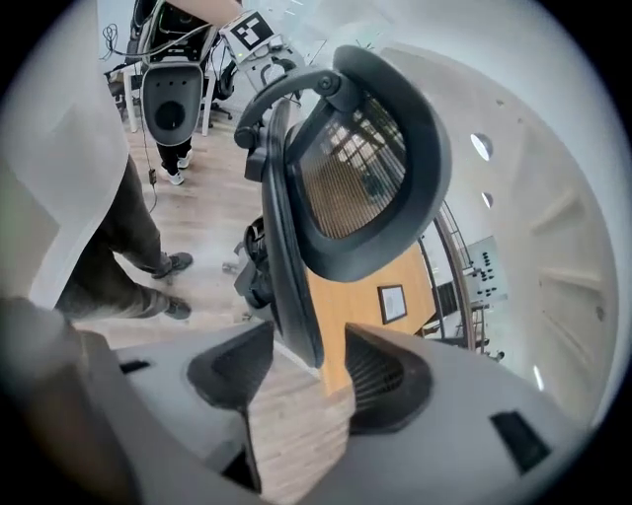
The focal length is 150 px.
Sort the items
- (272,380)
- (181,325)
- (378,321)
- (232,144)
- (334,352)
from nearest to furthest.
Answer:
(334,352)
(378,321)
(181,325)
(272,380)
(232,144)

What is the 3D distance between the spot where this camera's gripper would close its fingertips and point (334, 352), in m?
0.418

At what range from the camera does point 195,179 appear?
1.066 meters

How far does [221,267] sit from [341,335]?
934 mm

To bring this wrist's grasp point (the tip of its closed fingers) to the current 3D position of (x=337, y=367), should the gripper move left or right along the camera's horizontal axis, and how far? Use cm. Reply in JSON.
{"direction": "right", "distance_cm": 9.9}

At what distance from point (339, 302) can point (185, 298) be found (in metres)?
0.983

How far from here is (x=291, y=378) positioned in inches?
37.02

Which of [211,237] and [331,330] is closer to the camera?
[331,330]

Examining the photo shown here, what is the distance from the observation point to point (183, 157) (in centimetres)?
95.2

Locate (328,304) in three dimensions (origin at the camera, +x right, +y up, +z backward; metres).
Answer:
(0.064, -0.171, -0.462)

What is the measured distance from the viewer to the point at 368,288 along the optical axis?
0.573 m

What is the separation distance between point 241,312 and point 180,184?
1.182 metres

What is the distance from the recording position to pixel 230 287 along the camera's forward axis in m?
0.983

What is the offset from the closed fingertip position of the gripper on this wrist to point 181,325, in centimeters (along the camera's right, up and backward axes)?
(-81.0, -42.7, -61.4)

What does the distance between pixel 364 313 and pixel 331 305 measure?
0.162 meters

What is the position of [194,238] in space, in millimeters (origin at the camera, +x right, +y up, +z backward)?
(-849, 98, -945)

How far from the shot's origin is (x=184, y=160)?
38.11 inches

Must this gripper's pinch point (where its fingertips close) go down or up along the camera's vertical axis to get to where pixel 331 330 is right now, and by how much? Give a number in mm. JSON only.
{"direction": "down", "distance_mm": 199}

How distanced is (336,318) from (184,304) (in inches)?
38.25

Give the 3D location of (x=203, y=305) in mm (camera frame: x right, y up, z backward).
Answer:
(-701, -363, -848)

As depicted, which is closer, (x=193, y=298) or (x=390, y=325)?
(x=390, y=325)

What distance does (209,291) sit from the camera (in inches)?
35.42

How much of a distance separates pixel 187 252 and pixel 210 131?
151.6 cm

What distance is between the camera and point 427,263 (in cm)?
106.5

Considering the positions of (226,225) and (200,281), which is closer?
(200,281)

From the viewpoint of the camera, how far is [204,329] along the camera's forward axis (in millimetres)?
796

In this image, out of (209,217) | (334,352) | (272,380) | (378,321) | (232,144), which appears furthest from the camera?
(232,144)
